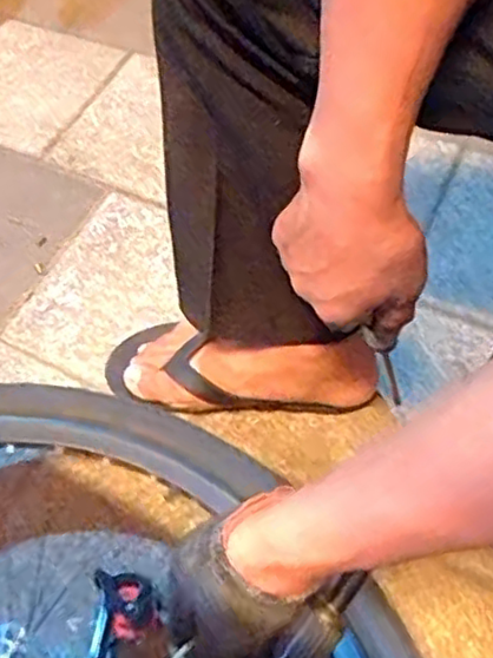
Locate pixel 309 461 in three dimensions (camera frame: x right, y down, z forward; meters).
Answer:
(0.059, 0.128, 0.771)

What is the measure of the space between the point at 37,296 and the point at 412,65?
0.581 metres

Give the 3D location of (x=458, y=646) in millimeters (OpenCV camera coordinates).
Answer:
(172, 261, 681)

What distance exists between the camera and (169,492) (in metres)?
0.701

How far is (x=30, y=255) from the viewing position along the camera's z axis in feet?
2.942

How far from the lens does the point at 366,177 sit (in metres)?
0.443

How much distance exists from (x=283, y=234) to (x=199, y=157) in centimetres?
11.7

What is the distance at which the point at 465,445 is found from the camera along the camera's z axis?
14.95 inches

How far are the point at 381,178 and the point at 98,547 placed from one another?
461 millimetres

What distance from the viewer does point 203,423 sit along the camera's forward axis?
0.782 metres

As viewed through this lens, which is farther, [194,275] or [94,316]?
[94,316]

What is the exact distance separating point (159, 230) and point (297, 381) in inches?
12.06

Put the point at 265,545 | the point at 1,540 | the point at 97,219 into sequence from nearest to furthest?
the point at 265,545 → the point at 1,540 → the point at 97,219

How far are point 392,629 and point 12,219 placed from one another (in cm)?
63.4

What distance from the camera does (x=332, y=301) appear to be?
19.58 inches

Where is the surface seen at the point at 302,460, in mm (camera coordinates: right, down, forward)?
(52, 128, 772)

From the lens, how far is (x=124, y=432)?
2.300ft

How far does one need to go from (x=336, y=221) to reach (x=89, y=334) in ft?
1.463

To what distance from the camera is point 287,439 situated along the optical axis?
2.562 feet

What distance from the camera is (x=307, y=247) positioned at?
1.622ft

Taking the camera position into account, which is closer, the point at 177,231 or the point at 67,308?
the point at 177,231

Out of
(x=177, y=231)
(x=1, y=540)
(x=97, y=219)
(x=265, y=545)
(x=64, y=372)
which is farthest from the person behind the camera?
(x=97, y=219)

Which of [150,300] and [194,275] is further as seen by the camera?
[150,300]
